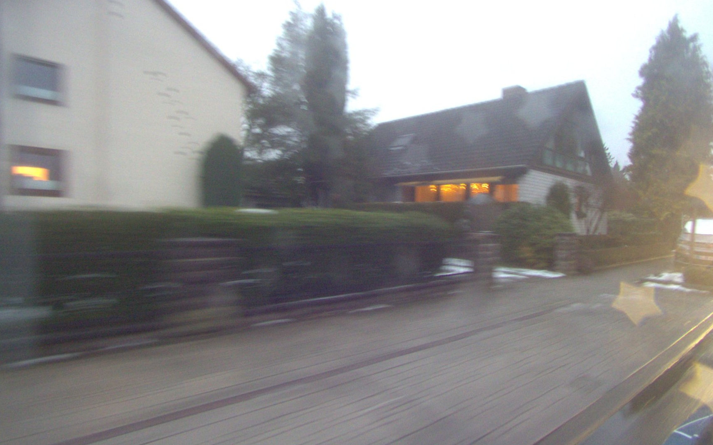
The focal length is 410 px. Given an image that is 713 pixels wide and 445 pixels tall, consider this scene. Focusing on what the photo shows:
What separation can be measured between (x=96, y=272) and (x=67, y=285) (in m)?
0.29

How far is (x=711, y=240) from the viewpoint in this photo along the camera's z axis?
13470 millimetres

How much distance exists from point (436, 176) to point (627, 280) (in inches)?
375

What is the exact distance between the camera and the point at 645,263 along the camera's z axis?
50.7 ft

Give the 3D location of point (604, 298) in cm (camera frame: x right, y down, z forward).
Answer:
(495, 146, 817)

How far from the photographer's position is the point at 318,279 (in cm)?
639

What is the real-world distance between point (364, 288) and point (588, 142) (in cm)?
1936

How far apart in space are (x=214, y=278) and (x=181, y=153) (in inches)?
507

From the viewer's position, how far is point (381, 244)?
7.18 meters

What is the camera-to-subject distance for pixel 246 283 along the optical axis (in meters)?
5.67

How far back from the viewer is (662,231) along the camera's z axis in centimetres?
2571

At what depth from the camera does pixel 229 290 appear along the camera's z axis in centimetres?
550

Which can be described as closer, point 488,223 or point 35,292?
point 35,292

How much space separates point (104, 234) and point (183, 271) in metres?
0.92

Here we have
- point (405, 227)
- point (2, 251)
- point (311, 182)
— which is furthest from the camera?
point (311, 182)

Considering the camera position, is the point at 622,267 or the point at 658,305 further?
the point at 622,267

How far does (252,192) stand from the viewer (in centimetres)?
2676

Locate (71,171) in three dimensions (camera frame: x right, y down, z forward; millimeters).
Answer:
(-9664, -1677, 13953)

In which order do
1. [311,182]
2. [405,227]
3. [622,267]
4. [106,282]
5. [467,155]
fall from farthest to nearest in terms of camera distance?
[311,182]
[467,155]
[622,267]
[405,227]
[106,282]

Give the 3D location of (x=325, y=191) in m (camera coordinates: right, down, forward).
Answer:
(-1.96, -1.84, 25.64)

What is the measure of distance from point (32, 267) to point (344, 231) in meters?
3.97

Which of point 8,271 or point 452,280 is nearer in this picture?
point 8,271

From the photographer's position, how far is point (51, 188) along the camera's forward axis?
13.6 metres
